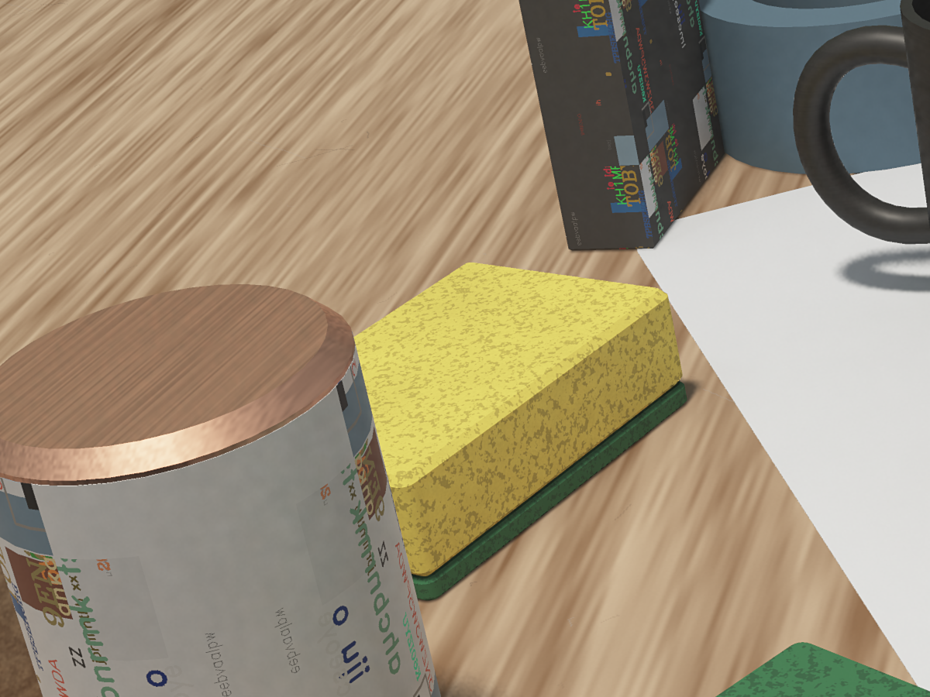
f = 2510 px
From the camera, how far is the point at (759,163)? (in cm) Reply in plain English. From where the picture was taken, the point at (759,163) is about 78.4 cm away.
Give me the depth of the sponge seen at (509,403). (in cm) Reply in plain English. From the lens, the sponge seen at (509,403) is about 59.5 cm away.
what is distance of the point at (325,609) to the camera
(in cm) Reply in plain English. The point at (325,609) lies at roughly 44.9 cm from the camera.
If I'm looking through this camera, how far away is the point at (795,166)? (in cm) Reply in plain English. Looking through the camera, the point at (795,166) is about 77.4 cm away.
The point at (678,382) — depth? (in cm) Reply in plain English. The estimated depth of the point at (678,382) from the camera is 64.7 cm.
